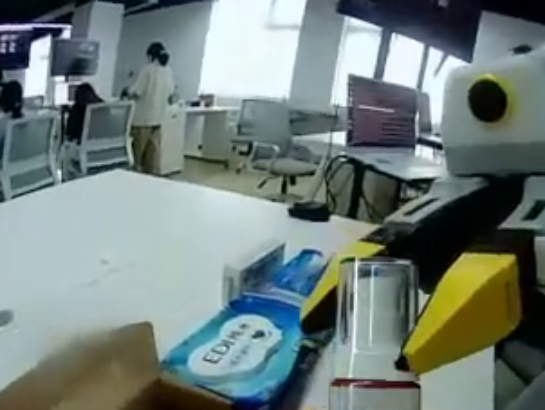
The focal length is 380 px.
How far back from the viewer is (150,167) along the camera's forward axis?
12.209 ft

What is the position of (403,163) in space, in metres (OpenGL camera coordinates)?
(0.389, 0.130, -1.098)

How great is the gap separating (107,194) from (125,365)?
0.79 metres

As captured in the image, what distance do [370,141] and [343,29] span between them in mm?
3793

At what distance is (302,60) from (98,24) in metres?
3.25

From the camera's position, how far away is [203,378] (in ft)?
1.01

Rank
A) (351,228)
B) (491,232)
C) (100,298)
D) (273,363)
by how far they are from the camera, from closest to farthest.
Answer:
(491,232), (273,363), (100,298), (351,228)

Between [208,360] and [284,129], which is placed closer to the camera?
[208,360]

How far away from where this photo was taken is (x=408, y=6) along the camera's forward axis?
96.2 centimetres

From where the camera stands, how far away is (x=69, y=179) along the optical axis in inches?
107.80

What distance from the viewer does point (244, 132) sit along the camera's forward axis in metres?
4.61

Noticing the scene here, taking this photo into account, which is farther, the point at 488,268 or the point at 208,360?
the point at 208,360

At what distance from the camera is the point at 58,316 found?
0.44 metres

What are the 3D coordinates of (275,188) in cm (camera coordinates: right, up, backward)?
(2.3, 15.1, -360.4)

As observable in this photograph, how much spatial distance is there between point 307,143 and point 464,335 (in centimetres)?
237.2

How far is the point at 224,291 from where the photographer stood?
0.48 metres

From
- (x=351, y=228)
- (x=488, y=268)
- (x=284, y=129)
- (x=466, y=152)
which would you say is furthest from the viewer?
(x=284, y=129)

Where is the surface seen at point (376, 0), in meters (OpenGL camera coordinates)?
(0.244, 0.562, -0.905)

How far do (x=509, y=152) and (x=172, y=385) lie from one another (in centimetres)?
25.3

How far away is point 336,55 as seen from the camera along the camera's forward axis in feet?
14.57

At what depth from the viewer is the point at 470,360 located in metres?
0.38

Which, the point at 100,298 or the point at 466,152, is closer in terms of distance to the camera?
the point at 466,152

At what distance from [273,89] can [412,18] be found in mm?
3970
